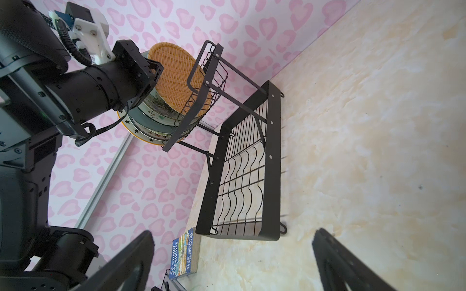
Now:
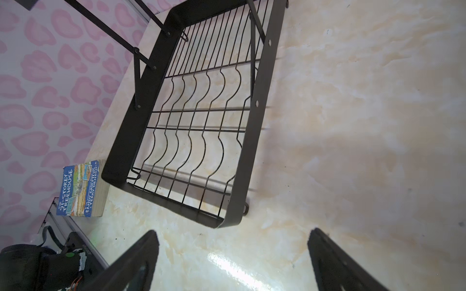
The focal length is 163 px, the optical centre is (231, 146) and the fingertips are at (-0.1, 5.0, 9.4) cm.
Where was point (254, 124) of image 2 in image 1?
[272, 169]
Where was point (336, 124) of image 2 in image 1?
[326, 152]
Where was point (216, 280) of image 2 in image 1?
out of view
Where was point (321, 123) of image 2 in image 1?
[317, 154]
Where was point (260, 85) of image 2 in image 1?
[270, 146]
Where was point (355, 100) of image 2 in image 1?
[333, 133]
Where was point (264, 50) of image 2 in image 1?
[269, 128]
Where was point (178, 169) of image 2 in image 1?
[237, 218]
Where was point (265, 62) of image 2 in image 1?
[271, 134]
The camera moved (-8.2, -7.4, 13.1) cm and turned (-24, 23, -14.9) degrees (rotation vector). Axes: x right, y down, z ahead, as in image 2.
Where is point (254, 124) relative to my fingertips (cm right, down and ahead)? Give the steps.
In image 1: (272, 169)
Lens distortion: small
Without the rotation = (272, 169) rotated by (24, -23, 14.9) degrees = (207, 101)
Parallax in x = 207 − 254 = -47 px
Pixels from centre = 207 − 231 = -24 px
Depth = (focal length × move right − pixels from centre × move ahead) / parallax = (163 × (-8.2) − (-24) × 13.1) / (-47) = (-1336.6 − (-314.4)) / (-47) = -1022.2 / (-47) = 21.7 cm
Right of the camera ≈ 3.1 cm
Down from the camera ≈ -2.8 cm
Offset = (right, down, depth) − fingertips = (3.1, -2.8, 21.7) − (-0.1, 5.0, 9.4) = (3.2, -7.8, 12.3) cm
If I closed now, would that point be between the fingertips? no
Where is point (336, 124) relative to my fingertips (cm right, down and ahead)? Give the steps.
In image 1: (326, 152)
Lens distortion: small
Without the rotation = (326, 152) rotated by (24, -23, 14.9) degrees = (258, 99)
Parallax in x = 258 − 336 = -78 px
Pixels from centre = 258 − 231 = 27 px
Depth = (focal length × move right − pixels from centre × move ahead) / parallax = (163 × (-8.2) − 27 × 13.1) / (-78) = (-1336.6 − 353.7) / (-78) = -1690.3 / (-78) = 21.7 cm
Right of the camera ≈ 13.9 cm
Down from the camera ≈ -2.8 cm
Offset = (right, down, depth) − fingertips = (13.9, -2.8, 21.7) − (-0.1, 5.0, 9.4) = (14.0, -7.8, 12.3) cm
If I closed now, would that point be between the fingertips? no
